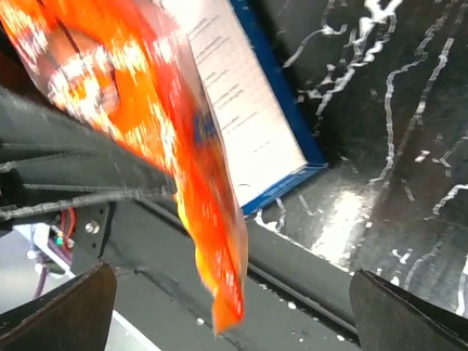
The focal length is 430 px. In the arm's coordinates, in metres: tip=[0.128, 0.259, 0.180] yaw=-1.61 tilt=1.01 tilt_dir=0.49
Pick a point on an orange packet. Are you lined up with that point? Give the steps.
Orange packet: pixel (106, 55)
Spot straight below the gripper: (227, 278)
Gap right in the image ≈ -0.014 m
Gap up in the image ≈ 0.071 m
Image right, in the arm's axes = (cos(yaw), sin(yaw)) = (cos(-1.61), sin(-1.61)) = (-0.039, -0.999)
Image up, in the arm's axes = (-sin(yaw), cos(yaw)) = (0.999, -0.039)
Move = gap right × image right + gap up × image up = -0.014 × (-0.039, -0.999) + 0.071 × (0.999, -0.039) = (0.071, 0.011) m
New position = tip + move = (0.128, 0.259) + (0.071, 0.011) = (0.199, 0.270) m
Distance to move = √(0.071² + 0.011²) = 0.072 m
Lined up (within 0.02 m)? 0.072 ≥ 0.02, so no
